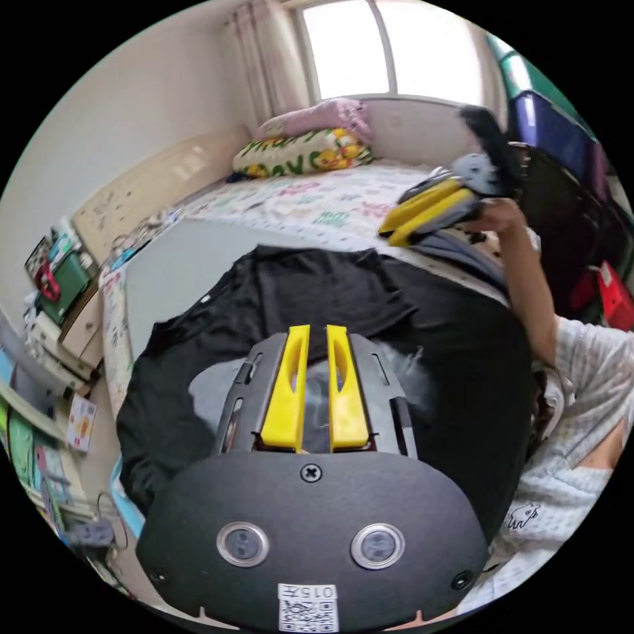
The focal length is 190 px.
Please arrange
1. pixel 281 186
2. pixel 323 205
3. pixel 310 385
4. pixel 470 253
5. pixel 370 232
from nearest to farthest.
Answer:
pixel 310 385
pixel 470 253
pixel 370 232
pixel 323 205
pixel 281 186

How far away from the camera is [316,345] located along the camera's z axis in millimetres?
392

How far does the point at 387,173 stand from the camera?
1.305 m

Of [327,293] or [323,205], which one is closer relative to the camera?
[327,293]

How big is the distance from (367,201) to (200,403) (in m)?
1.103

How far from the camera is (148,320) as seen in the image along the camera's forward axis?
57.7 cm

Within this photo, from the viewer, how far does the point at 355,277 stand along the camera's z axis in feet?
1.632

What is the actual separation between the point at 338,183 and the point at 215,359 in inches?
54.13

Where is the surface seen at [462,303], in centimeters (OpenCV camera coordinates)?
(36.5, -3.7, 39.6)

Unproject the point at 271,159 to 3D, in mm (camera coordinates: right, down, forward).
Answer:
(-500, -1757, 1674)

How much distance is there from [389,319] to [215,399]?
41.8 centimetres

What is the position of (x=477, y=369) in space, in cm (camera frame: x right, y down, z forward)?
(32.4, 10.3, 29.3)

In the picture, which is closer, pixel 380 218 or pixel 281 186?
pixel 380 218

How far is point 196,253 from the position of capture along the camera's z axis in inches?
32.63

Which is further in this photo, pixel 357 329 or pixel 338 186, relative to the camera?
pixel 338 186

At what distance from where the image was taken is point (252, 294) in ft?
1.721

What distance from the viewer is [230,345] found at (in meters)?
0.427

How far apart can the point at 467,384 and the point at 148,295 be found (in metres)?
1.196

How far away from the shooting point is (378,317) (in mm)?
413

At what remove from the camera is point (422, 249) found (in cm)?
55.8

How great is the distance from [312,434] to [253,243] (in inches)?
28.81

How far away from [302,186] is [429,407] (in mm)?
1525

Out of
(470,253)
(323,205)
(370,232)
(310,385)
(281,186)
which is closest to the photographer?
(310,385)
